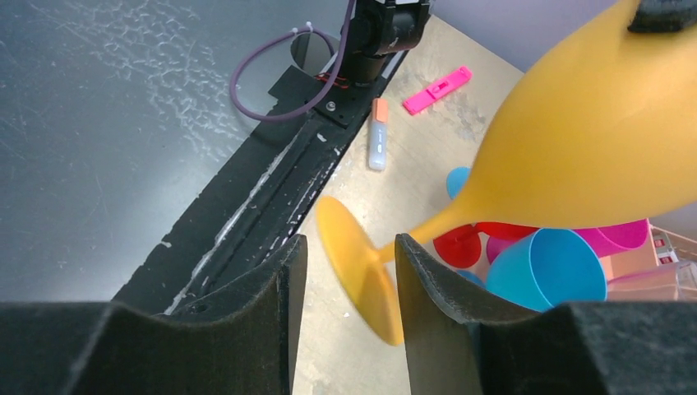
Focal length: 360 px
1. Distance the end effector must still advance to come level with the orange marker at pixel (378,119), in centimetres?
33.3 centimetres.
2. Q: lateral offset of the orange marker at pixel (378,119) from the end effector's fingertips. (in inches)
1.4 inches to the right.
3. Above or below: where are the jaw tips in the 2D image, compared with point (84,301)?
Above.
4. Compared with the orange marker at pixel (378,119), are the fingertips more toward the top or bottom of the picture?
Bottom.
